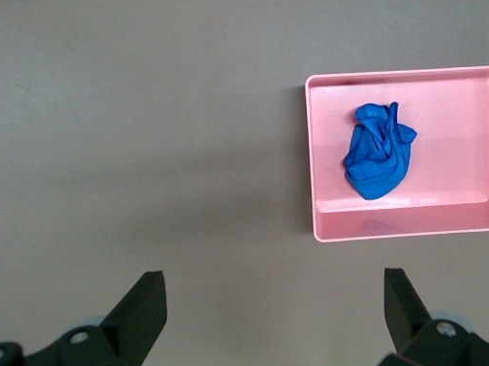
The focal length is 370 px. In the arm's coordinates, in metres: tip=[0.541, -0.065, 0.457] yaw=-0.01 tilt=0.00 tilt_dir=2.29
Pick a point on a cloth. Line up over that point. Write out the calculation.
Cloth: at (378, 152)
Going straight down, the gripper lands at: (291, 145)
Gap right in the picture ≈ 0.136 m
Gap up in the picture ≈ -0.008 m
Picture right, in the arm's axes = (cos(yaw), sin(yaw)) = (cos(-0.01), sin(-0.01)) = (1.000, -0.010)
Picture up, in the arm's axes = (-sin(yaw), cos(yaw)) = (0.010, 1.000)
Move = gap right × picture right + gap up × picture up = 0.136 × (1.000, -0.010) + (-0.008) × (0.010, 1.000) = (0.136, -0.009) m
Goal = tip + move = (0.541, -0.065) + (0.136, -0.009) = (0.677, -0.074) m
Distance to move = √(0.136² + (-0.009)²) = 0.136 m
Lined up already (within 0.02 m)? 0.136 ≥ 0.02, so no
